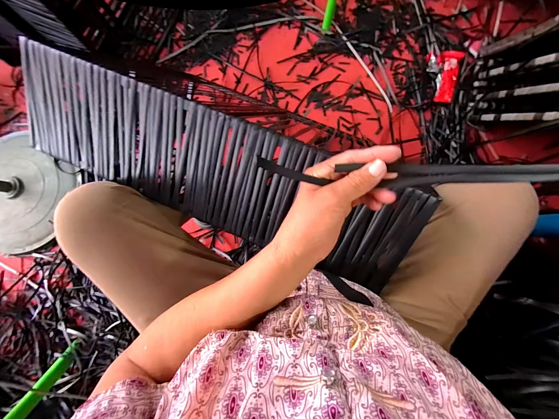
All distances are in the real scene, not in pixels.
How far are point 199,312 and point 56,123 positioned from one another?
17.36 inches

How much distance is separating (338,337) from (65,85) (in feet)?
1.81

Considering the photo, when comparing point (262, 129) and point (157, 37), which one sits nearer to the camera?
point (262, 129)

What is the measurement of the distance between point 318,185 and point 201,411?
0.666 feet

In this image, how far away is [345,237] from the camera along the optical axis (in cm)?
38.3

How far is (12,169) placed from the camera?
0.87 metres

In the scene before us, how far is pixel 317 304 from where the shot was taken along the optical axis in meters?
0.26

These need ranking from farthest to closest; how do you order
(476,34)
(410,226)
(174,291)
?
(476,34) > (174,291) > (410,226)

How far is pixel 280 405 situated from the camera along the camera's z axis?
0.17 meters

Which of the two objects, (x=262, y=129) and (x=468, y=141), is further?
(x=468, y=141)

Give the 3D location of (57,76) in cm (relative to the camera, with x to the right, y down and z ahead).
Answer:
(-36.1, -21.7, 40.2)

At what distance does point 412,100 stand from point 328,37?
0.40 m

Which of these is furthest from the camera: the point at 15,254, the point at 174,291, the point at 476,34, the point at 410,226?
the point at 476,34

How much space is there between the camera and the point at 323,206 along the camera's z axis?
0.747ft

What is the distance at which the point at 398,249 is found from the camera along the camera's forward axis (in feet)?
1.19

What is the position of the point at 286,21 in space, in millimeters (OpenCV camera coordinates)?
(27, -747, 985)

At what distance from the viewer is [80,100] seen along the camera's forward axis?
0.41m

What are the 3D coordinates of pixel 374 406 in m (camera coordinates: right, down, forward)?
(0.065, 0.133, 0.168)

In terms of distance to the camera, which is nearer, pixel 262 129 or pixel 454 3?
pixel 262 129

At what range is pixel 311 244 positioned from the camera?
239 mm

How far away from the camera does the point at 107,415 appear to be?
198 mm

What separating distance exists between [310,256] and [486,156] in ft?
3.10

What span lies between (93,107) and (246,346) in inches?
17.57
